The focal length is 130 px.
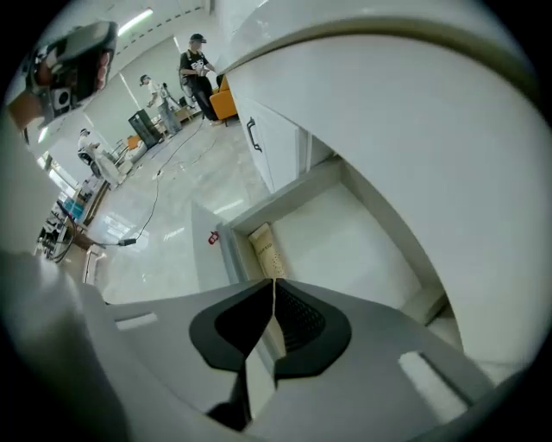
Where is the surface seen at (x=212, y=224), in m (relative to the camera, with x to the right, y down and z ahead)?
(-0.095, 0.013, 0.180)

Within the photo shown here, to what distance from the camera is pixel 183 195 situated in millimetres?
1140

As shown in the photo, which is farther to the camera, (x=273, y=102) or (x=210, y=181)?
(x=210, y=181)

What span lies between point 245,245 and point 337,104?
21.2 cm

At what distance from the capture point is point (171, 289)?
0.72m

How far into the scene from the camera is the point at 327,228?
0.678 ft

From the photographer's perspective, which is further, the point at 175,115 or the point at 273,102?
the point at 175,115

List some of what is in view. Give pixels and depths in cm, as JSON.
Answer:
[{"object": "open drawer", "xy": [210, 259], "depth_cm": 13.9}]

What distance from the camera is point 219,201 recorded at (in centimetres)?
100.8

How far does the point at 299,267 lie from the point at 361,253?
3.86 inches

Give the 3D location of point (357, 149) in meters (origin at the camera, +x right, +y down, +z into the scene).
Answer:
(0.065, -0.054, 0.089)

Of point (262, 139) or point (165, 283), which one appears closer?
point (262, 139)

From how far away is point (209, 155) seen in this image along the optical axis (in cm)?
143.7

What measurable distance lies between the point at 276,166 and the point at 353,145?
0.919 ft

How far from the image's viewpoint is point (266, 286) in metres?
0.10

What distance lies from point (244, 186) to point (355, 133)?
3.392 ft

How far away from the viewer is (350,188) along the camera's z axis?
21.5cm

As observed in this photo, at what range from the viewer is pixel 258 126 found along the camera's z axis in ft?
1.11
